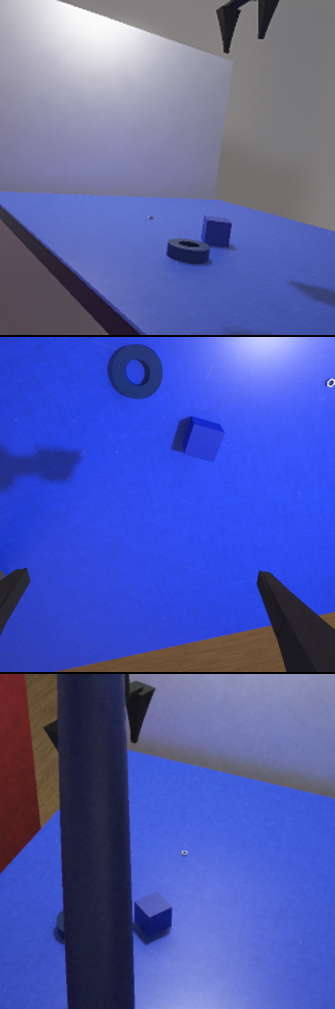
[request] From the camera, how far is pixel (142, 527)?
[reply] 51.6 cm
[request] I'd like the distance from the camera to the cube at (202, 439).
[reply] 39.4 cm
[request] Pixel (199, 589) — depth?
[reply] 59.3 cm
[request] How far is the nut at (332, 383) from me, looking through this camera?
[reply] 40.0 cm
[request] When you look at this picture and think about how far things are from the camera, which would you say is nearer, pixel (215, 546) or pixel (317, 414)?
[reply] pixel (317, 414)
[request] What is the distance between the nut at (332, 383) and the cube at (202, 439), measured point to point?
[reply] 19.1 cm
